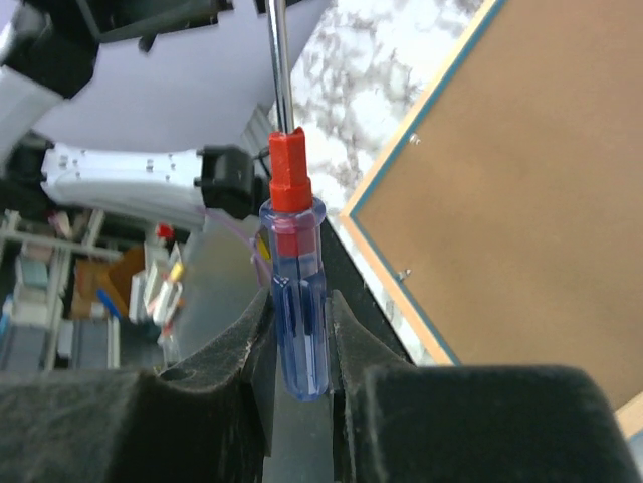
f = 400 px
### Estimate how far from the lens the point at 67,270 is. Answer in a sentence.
The point at 67,270 is at a depth of 2363 millimeters.

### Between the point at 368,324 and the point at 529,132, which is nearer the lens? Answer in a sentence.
Out of the point at 529,132 and the point at 368,324, closest to the camera is the point at 529,132.

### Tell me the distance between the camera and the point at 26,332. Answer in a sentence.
The point at 26,332 has a depth from the camera of 2000 millimeters.

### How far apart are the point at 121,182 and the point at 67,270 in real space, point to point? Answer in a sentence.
The point at 121,182 and the point at 67,270 sit about 2281 millimeters from each other.

